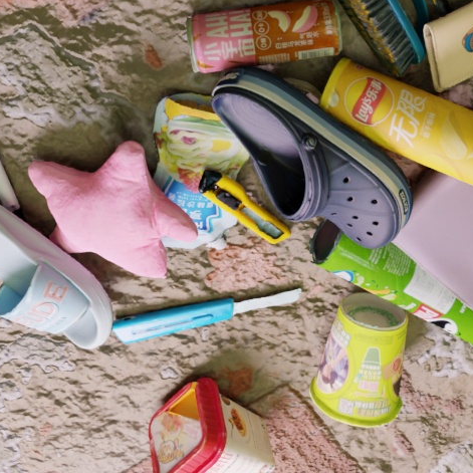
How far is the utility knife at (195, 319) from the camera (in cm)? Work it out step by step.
Edge pixels: (113, 333), (302, 290)
True size across the line of sight ≈ 22.7 cm
Apparent size = √((302 − 113)² + (333 − 290)²) = 194 px
Focal length ≈ 920 px
Distance from the camera = focal length × true size ÷ apparent size = 920 × 22.7 ÷ 194 = 107.6 cm
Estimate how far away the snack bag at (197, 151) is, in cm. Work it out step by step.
Edge pixels: (190, 92), (190, 249)
True size across the line of sight ≈ 16.8 cm
Apparent size = 249 − 92 = 157 px
Distance from the camera = focal length × true size ÷ apparent size = 920 × 16.8 ÷ 157 = 98.4 cm
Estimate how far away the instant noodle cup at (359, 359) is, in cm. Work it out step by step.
Edge pixels: (360, 292), (360, 426)
True size across the line of sight ≈ 15.7 cm
Apparent size = 426 − 292 = 134 px
Distance from the camera = focal length × true size ÷ apparent size = 920 × 15.7 ÷ 134 = 107.8 cm
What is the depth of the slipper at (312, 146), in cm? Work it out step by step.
Edge pixels: (211, 91), (403, 227)
True size across the line of sight ≈ 23.1 cm
Apparent size = √((403 − 211)² + (227 − 91)²) = 235 px
Distance from the camera = focal length × true size ÷ apparent size = 920 × 23.1 ÷ 235 = 90.4 cm
